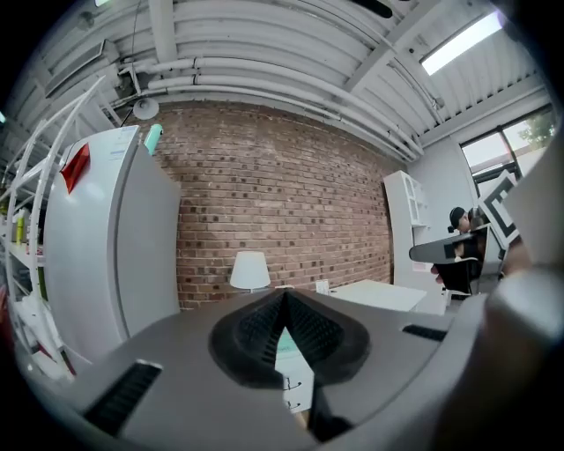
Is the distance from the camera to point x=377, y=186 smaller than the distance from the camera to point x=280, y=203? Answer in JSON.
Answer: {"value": false}
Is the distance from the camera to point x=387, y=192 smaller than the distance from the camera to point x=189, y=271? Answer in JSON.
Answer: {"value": false}
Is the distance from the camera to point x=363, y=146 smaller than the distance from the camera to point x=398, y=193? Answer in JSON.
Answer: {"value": false}
